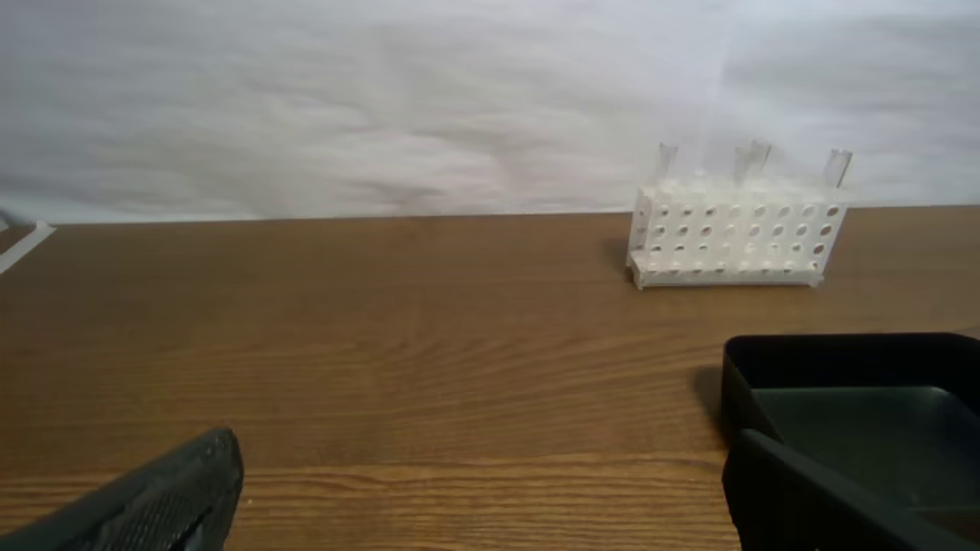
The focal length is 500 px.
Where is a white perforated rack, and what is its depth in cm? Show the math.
Pixel: (743, 228)
Endpoints: (632, 215), (844, 213)
Size in the image = √((844 - 632)² + (215 - 213)²) = 212 px
Actual size ≈ 18.6 cm
Depth = focal length · actual size / size in the image = 500 · 18.6 / 212 = 43.9 cm
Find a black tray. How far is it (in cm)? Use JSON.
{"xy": [865, 398], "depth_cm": 34.3}
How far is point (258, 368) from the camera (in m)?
0.384
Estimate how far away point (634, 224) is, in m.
0.466
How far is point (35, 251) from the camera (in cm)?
56.4
